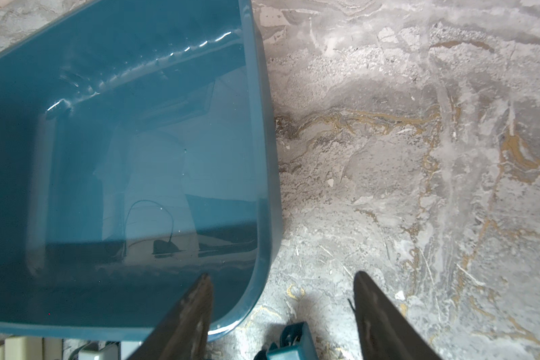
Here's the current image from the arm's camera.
**Question:** Compute the distance along the gripper's forward axis from the finger tips to the teal bar at (x=290, y=343). [cm] A rough figure will do.
**Answer:** 3 cm

**Question:** Compute the up-down displacement of the teal bar at (x=290, y=343) from the gripper's pointing axis in the gripper's own frame. [cm] A rough figure will do.
**Answer:** 9 cm down

